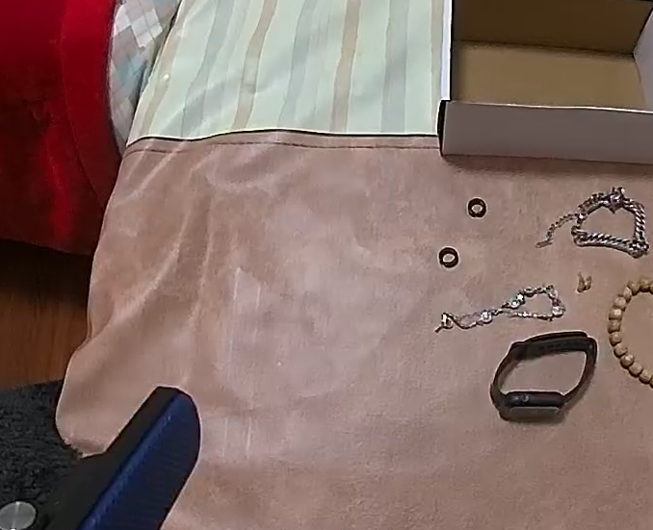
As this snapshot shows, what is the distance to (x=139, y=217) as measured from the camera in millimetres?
447

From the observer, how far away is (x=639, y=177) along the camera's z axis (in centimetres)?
40.8

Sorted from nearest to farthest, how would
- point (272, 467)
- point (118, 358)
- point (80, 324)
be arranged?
point (272, 467)
point (118, 358)
point (80, 324)

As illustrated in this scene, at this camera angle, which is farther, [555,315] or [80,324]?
[80,324]

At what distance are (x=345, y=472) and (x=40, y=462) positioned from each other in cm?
21.2

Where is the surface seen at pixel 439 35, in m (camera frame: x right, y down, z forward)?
(0.093, -0.198, 0.475)

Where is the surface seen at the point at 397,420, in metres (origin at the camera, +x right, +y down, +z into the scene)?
(0.044, 0.102, 0.374)

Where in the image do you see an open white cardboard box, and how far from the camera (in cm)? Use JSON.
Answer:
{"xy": [564, 134], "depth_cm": 38.5}

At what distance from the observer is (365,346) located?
15.49 inches

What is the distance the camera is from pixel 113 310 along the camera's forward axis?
41.9cm

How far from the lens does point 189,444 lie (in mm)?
116

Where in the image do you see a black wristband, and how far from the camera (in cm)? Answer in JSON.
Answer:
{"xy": [544, 374], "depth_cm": 36.8}

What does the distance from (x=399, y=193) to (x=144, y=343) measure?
215 mm

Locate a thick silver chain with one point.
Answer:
[612,223]

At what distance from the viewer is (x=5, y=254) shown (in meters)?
0.976

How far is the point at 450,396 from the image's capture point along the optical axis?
374 mm

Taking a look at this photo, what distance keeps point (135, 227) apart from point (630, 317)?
373mm

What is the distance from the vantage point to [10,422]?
37.5 centimetres

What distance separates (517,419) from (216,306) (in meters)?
0.219

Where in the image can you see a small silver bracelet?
(518, 307)

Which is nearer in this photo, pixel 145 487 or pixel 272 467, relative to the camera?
pixel 145 487
